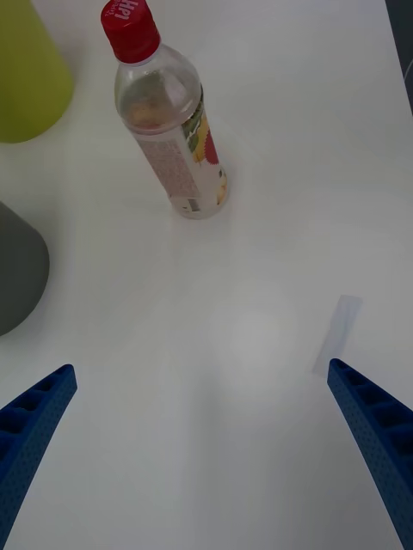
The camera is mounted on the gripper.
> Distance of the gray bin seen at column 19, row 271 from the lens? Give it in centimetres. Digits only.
35.1
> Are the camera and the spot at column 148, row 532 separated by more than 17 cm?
Yes.
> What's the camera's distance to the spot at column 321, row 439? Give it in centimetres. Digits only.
29.7
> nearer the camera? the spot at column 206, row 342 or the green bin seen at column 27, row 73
spot at column 206, row 342
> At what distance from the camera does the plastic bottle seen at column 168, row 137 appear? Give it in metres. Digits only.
0.257
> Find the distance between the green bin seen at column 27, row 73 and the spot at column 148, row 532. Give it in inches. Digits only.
20.4
